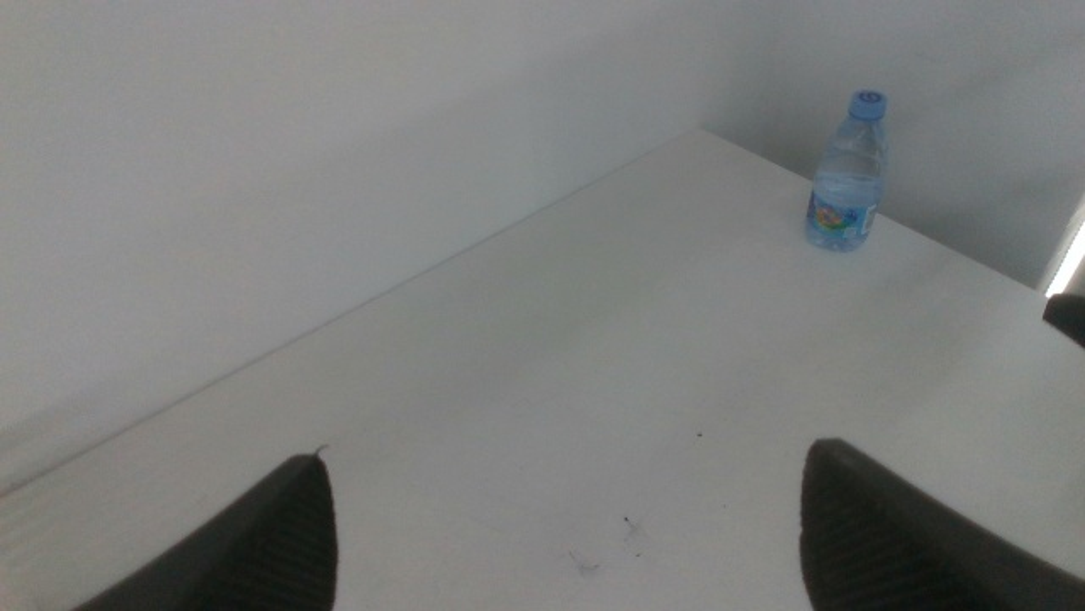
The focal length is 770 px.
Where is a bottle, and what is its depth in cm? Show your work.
Position in the image: (850, 179)
Edge pixels: (833, 250), (870, 90)
Span in pixels = sqrt((870 - 833)**2 + (250 - 90)**2) = 164 px
Physical span ~ 16.0 cm
Distance from the camera = focal length * physical span / span in pixels = 770 * 16.0 / 164 = 75.1 cm
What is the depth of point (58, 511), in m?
0.629
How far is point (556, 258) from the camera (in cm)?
80.0
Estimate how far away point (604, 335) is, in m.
0.719
